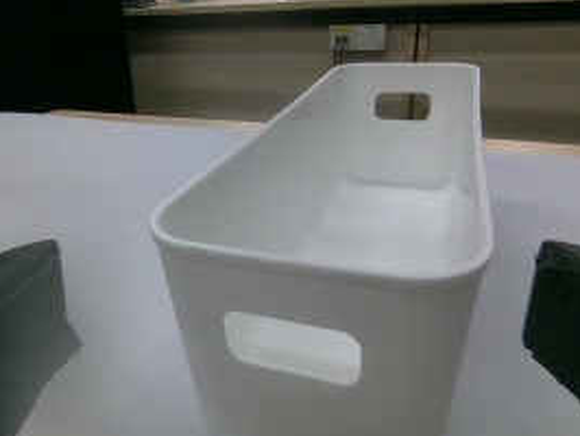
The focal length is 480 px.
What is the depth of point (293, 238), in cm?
29.0
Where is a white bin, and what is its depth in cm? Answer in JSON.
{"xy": [323, 238], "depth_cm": 31.5}
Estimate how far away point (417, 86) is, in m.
0.34
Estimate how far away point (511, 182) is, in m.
0.37
